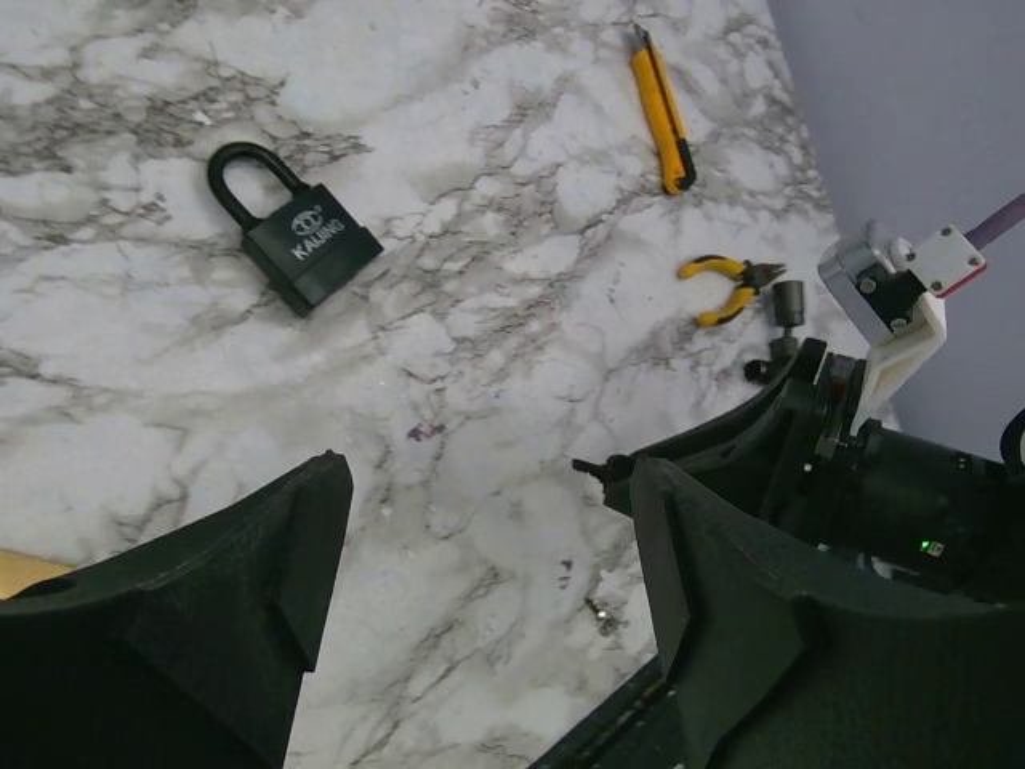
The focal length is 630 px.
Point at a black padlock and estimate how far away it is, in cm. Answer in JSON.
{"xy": [308, 247], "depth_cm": 31.0}
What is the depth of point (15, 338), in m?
0.257
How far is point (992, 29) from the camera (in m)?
0.586
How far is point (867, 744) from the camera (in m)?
0.057
